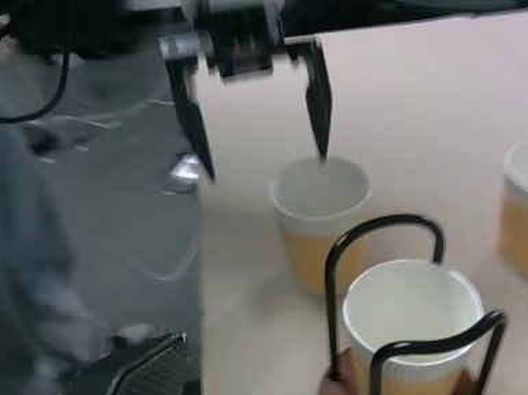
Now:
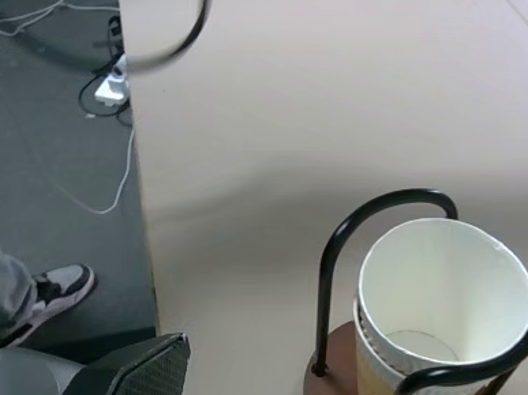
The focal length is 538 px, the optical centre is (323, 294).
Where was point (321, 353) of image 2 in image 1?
[333, 360]
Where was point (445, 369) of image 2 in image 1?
[409, 343]
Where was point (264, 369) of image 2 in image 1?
[284, 376]
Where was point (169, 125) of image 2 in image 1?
[224, 181]
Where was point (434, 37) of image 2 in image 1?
[460, 110]
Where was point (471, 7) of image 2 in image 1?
[495, 85]
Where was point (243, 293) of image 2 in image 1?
[273, 313]
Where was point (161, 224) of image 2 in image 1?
[210, 257]
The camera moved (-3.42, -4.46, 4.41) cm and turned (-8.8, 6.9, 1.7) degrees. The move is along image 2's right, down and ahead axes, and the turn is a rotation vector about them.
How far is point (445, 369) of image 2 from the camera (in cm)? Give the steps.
Same point in image 1: (409, 343)
Lens distortion: small
Without the rotation = (409, 343) rotated by (8.8, -6.9, -1.7) degrees = (343, 258)
Shift in y = 258 - 369 = -111 px
Pixels from centre = 258 - 294 = -36 px
Depth = (focal length * move down - pixels from centre * move ahead) / shift = (538 * (-4.46) - (-36) * 4.41) / (-111) = (-2399.48 - (-158.76)) / (-111) = -2240.72 / (-111) = 20.2 cm
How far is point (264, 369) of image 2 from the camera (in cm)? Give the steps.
Same point in image 1: (284, 376)
Lens distortion: small
Without the rotation = (284, 376) rotated by (8.8, -6.9, -1.7) degrees = (220, 295)
Shift in y = 295 - 369 = -74 px
Pixels from centre = 295 - 294 = 1 px
Depth = (focal length * move down - pixels from centre * move ahead) / shift = (538 * (-4.46) - 1 * 4.41) / (-74) = (-2399.48 - 4.41) / (-74) = -2403.89 / (-74) = 32.5 cm
